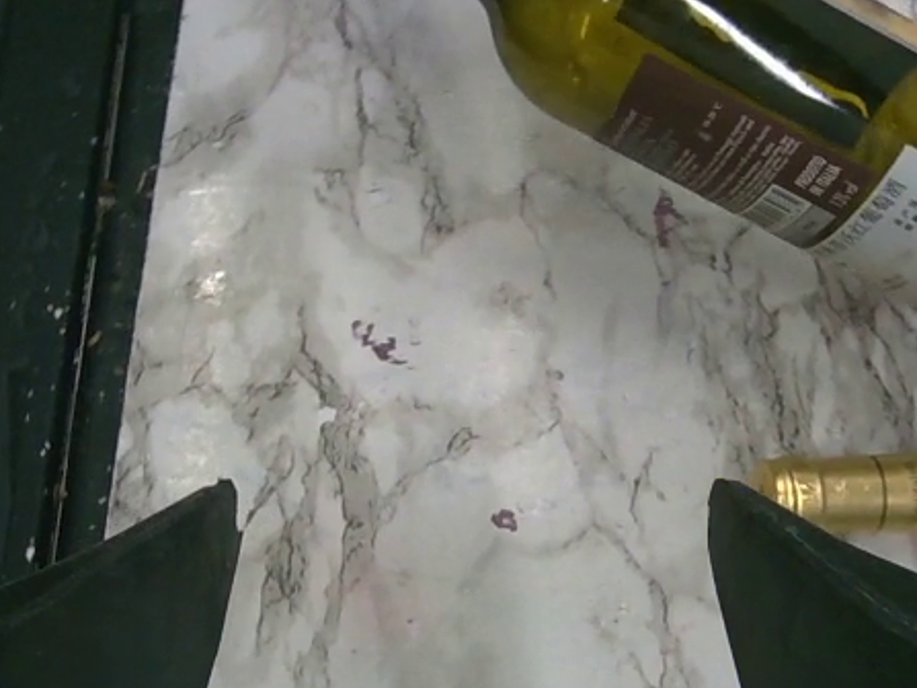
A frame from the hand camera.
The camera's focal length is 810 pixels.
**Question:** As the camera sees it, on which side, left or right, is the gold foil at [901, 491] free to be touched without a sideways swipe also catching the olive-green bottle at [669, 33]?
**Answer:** right

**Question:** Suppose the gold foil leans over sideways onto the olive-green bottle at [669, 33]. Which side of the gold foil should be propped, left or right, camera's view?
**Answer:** left

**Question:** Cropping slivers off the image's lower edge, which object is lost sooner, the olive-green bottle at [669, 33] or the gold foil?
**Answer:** the gold foil

